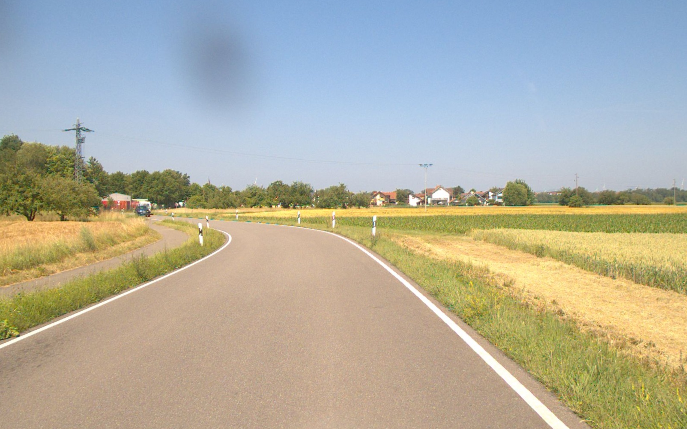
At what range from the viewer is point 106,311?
1114 cm

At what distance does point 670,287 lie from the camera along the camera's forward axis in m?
18.0

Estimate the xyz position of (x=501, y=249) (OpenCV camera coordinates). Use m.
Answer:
(7.45, 1.59, 32.56)

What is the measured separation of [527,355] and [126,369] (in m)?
3.88

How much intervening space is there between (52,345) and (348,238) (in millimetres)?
22293

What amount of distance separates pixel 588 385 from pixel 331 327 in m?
3.82

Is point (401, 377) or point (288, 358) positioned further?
point (288, 358)

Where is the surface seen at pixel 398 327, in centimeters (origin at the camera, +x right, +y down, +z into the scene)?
(69, 133, 858)

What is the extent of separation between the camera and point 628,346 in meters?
8.74

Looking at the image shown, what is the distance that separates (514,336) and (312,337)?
2.28 meters

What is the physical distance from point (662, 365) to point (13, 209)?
75182mm

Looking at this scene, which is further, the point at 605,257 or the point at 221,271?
the point at 605,257

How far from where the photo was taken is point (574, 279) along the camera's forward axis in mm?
19750

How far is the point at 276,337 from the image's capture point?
320 inches

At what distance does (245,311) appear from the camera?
10.2 m

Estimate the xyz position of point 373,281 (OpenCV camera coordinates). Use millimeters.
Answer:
(587, 1270, 13672)

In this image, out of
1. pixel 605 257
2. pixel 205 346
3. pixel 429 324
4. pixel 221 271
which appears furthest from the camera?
pixel 605 257

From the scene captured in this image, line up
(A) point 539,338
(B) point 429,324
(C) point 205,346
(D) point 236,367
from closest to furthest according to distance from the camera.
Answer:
1. (D) point 236,367
2. (A) point 539,338
3. (C) point 205,346
4. (B) point 429,324

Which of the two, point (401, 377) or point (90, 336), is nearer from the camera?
point (401, 377)

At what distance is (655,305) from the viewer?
14615 millimetres

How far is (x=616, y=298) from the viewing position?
15127mm

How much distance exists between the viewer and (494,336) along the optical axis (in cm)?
773

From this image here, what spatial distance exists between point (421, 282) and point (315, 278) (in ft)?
8.50
